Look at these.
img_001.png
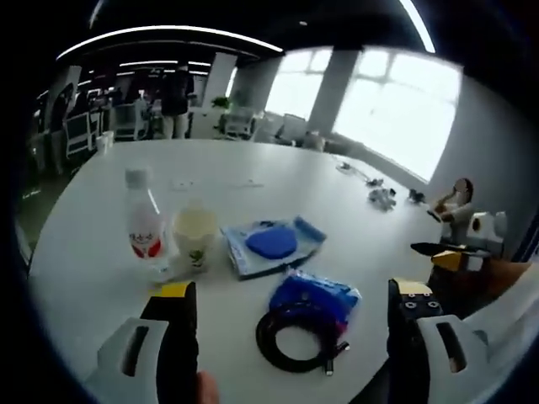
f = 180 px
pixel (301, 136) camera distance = 244 cm
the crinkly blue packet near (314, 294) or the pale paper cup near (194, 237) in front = The pale paper cup
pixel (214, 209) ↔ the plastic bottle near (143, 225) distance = 25 cm
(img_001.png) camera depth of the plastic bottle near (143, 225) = 15 cm
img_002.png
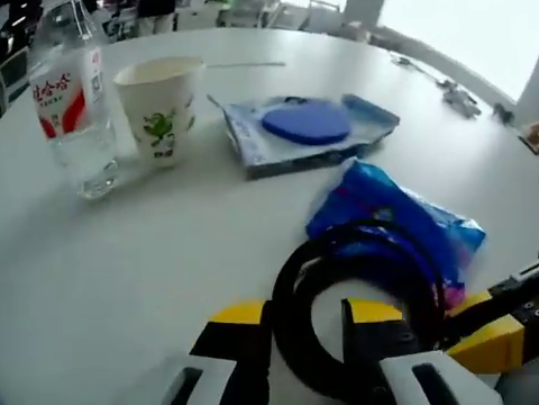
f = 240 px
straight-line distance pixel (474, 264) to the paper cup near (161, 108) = 29 cm
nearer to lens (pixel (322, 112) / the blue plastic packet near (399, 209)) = The blue plastic packet near (399, 209)
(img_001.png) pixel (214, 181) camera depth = 52 cm
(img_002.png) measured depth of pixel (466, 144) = 34 cm
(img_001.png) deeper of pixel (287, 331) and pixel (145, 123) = Pixel (145, 123)
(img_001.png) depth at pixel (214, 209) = 40 cm
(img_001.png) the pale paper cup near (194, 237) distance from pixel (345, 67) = 329 cm
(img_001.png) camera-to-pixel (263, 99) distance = 414 cm
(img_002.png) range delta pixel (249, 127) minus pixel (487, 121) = -35 cm
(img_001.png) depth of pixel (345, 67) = 219 cm
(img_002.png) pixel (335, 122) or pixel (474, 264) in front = Pixel (474, 264)
